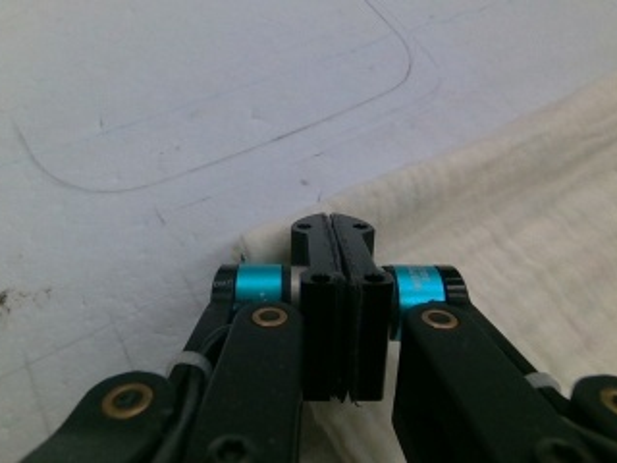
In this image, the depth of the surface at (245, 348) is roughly 6.2 cm.
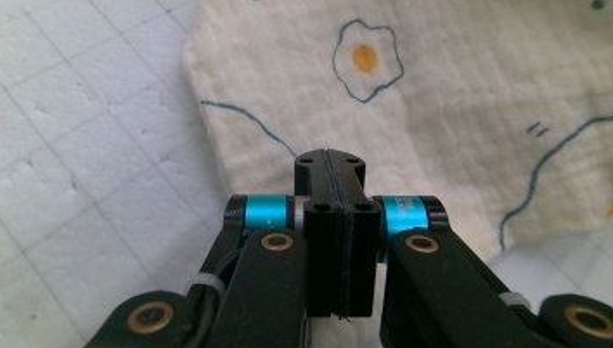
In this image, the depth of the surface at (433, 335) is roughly 5.7 cm.
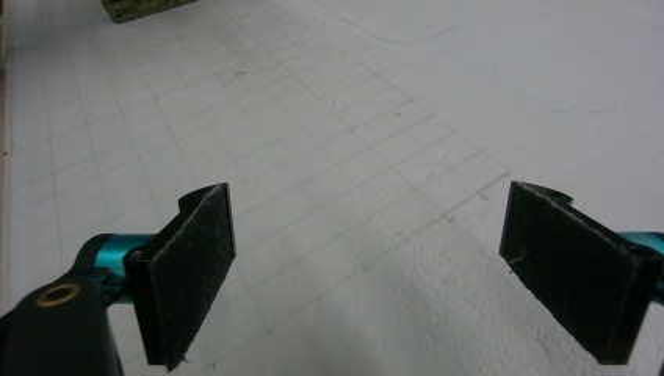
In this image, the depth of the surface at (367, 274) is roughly 14.9 cm.
